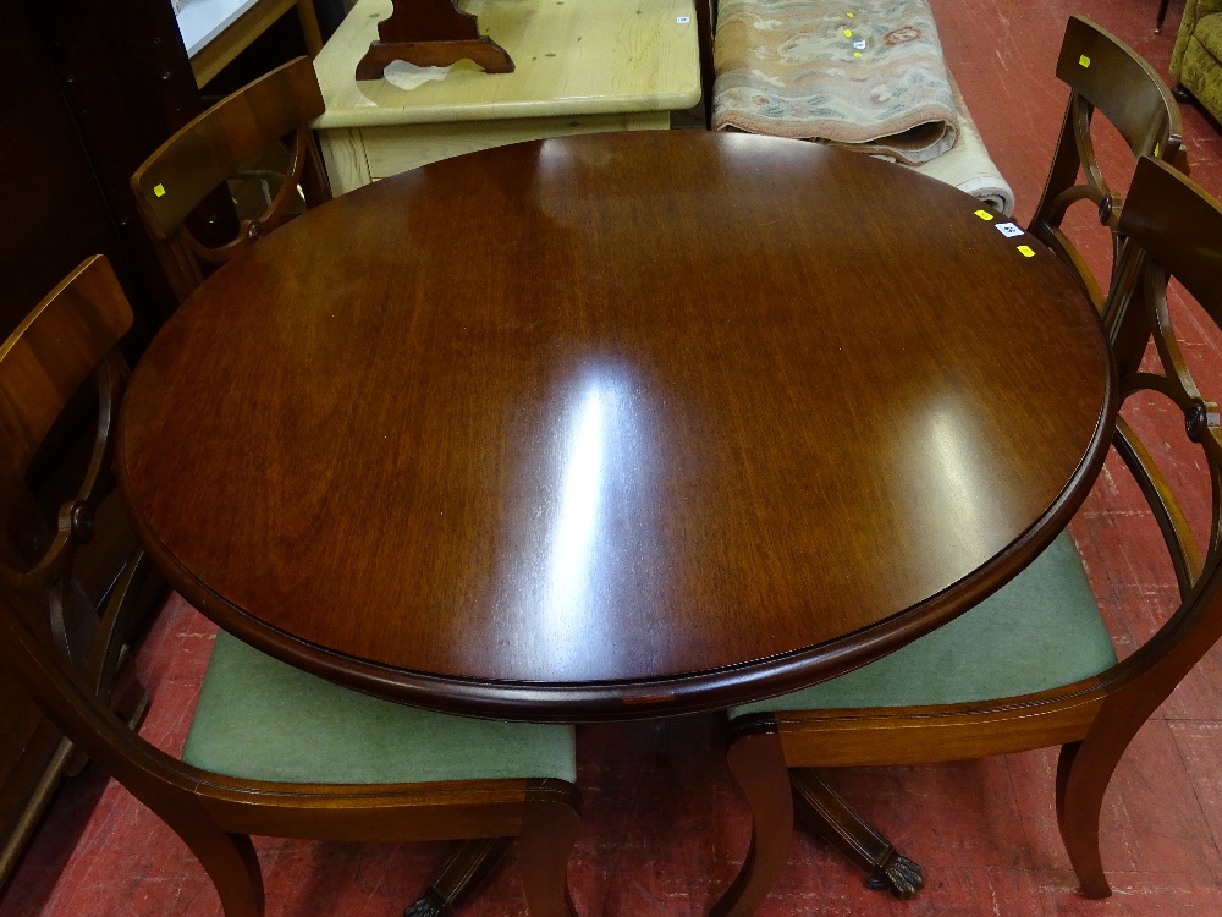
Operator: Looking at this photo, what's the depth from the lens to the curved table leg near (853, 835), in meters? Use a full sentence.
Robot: From the viewpoint of this photo, the curved table leg near (853, 835) is 1.94m away.
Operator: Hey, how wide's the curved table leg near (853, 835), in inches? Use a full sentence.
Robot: The true width of the curved table leg near (853, 835) is 2in.
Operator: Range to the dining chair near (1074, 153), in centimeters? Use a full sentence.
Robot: In this image, the depth of the dining chair near (1074, 153) is roughly 202cm.
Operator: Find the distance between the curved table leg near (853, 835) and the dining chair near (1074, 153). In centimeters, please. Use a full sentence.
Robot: The actual distance between the curved table leg near (853, 835) and the dining chair near (1074, 153) is close to 106cm.
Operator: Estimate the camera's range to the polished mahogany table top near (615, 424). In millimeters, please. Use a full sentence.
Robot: From the lens, the polished mahogany table top near (615, 424) is about 1564mm away.
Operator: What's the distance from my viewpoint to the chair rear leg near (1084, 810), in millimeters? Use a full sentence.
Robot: Relative to the camera, the chair rear leg near (1084, 810) sits at a depth of 1772mm.
